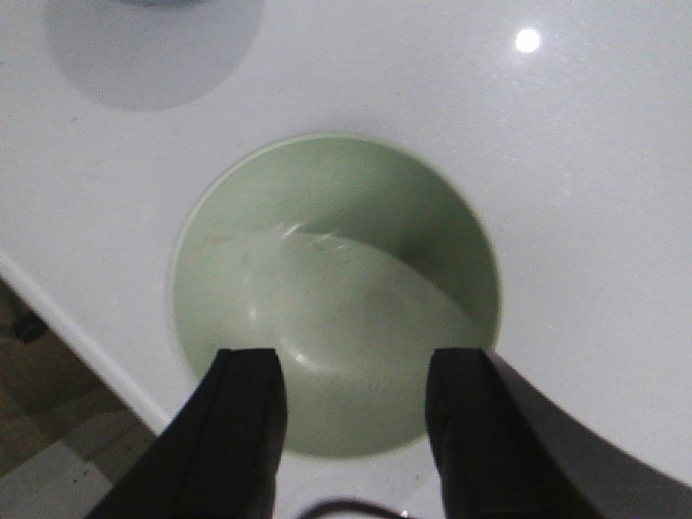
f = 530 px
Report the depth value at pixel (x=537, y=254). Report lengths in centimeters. 25.8 cm
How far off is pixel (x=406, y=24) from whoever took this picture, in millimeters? 286 mm
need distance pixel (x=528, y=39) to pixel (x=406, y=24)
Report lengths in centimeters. 6.3 cm
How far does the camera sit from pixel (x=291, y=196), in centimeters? 24.3 cm
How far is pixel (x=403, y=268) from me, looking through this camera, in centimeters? 25.2 cm
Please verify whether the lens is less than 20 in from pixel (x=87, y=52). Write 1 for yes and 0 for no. 1
